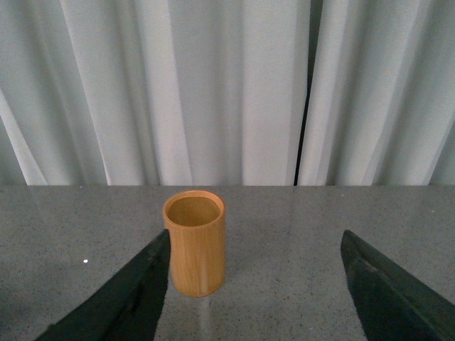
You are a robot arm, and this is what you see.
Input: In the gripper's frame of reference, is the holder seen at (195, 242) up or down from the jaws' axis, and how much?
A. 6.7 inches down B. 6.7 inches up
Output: A
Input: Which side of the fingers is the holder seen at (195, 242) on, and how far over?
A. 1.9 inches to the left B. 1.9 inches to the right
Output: A
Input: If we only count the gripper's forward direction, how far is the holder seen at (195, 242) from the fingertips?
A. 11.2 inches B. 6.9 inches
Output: B
